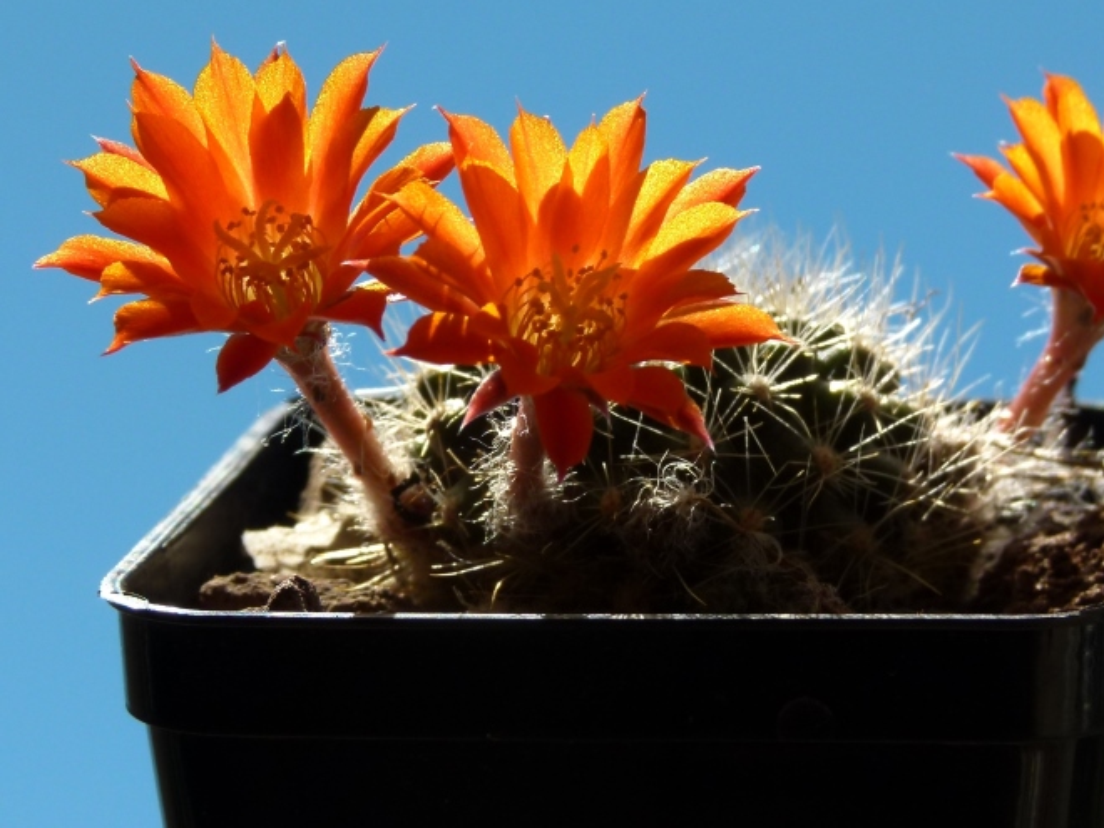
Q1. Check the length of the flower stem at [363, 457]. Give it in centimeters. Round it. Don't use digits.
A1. Two centimetres

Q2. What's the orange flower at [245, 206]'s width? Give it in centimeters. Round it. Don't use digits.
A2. Three centimetres

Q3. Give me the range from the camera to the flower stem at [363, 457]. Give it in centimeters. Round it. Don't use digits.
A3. Twenty-one centimetres

